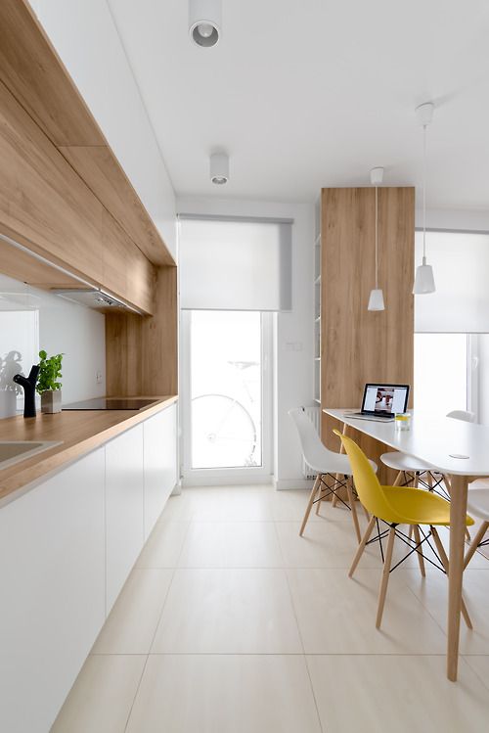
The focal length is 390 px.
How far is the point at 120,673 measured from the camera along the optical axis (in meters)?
1.53

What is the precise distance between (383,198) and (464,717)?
11.3 feet

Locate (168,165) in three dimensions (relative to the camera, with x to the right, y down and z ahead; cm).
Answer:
(-59, -157, 308)

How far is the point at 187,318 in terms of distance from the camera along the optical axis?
3.89 m

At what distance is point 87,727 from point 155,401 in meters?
1.83

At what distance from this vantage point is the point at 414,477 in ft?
9.93

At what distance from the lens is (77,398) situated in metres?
2.86

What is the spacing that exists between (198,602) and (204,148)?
288cm

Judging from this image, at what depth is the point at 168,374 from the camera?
3.51 m

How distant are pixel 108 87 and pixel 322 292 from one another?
227 cm

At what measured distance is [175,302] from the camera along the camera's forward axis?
139 inches

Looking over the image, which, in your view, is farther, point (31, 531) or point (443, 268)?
point (443, 268)

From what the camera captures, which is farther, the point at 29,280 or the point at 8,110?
the point at 29,280

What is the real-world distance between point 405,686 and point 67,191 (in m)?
2.39

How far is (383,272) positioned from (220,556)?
8.69 feet

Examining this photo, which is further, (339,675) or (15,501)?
(339,675)

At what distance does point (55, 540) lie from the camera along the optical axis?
1.16 meters

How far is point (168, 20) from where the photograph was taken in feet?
5.82

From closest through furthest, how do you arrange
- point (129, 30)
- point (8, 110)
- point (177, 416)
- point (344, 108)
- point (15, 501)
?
point (15, 501) → point (8, 110) → point (129, 30) → point (344, 108) → point (177, 416)

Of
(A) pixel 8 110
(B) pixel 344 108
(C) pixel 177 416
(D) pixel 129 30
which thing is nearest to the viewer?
(A) pixel 8 110

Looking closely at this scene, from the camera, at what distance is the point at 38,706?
1.04 meters

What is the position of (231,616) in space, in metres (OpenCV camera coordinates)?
(-0.06, 1.19, 1.88)

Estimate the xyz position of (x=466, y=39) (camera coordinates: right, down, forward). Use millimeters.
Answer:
(1061, -1564, 1888)
